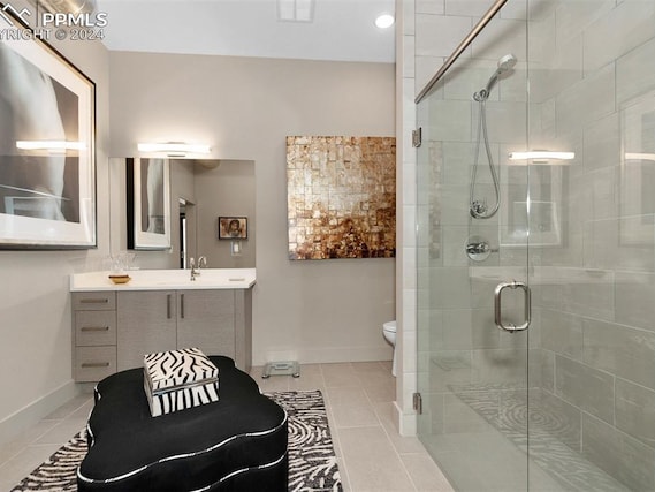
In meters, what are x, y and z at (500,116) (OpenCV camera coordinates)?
(0.71, -0.53, 1.51)

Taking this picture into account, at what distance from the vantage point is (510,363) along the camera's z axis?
1.42 m

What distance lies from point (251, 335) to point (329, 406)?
1.18 m

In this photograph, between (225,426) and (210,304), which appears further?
(210,304)

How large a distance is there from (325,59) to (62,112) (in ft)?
7.27

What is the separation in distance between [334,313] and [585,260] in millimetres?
2381

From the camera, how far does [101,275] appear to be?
3.14m

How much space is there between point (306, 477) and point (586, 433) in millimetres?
1232

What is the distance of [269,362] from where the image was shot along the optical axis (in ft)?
11.4

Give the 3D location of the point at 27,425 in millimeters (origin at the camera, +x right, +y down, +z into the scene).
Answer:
(-1860, 1113, 2306)

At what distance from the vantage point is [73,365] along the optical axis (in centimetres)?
280

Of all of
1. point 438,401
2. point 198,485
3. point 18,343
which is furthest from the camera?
point 18,343

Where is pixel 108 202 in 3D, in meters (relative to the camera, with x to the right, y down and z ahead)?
(-1.95, -0.39, 3.32)

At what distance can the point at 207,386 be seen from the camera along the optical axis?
159 centimetres

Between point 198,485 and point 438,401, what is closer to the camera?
point 198,485

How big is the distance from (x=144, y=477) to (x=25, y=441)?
61.2 inches

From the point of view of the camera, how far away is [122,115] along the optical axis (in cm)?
339

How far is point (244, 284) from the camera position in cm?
308

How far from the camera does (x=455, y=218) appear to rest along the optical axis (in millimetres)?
1790

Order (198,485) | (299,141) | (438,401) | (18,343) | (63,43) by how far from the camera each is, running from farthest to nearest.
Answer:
(299,141), (63,43), (18,343), (438,401), (198,485)

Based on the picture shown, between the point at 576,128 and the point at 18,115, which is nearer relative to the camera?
the point at 576,128

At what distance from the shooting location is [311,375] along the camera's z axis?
127 inches

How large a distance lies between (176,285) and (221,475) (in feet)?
6.23
